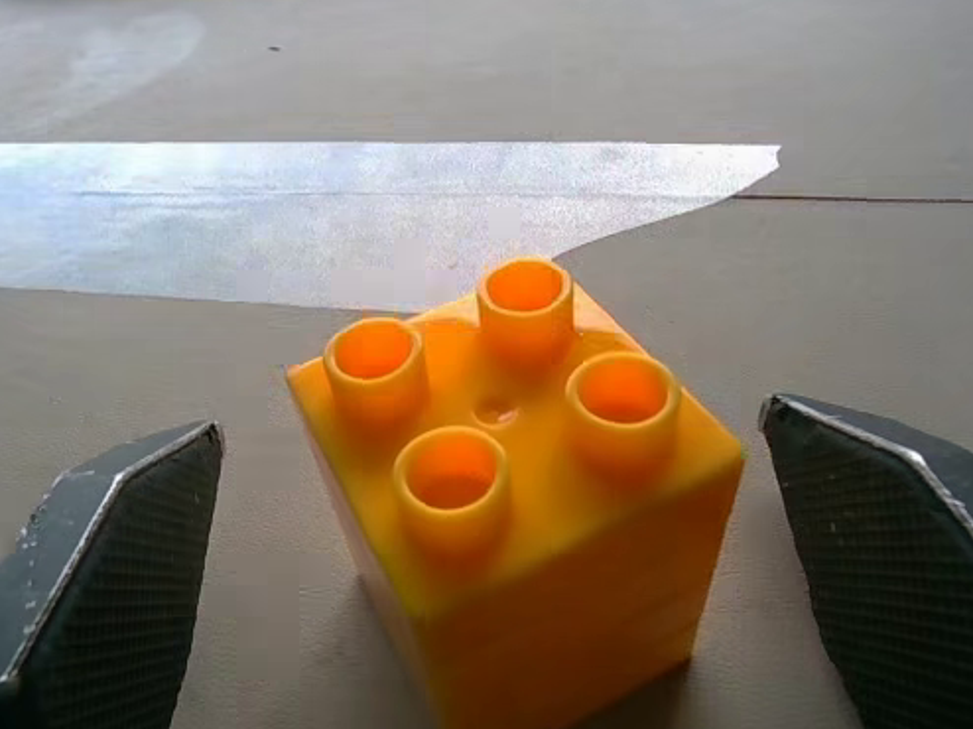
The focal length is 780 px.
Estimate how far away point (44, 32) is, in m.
0.285
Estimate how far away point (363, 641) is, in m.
0.099
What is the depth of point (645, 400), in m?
0.073
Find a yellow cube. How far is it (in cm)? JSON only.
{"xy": [518, 495], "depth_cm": 7.1}
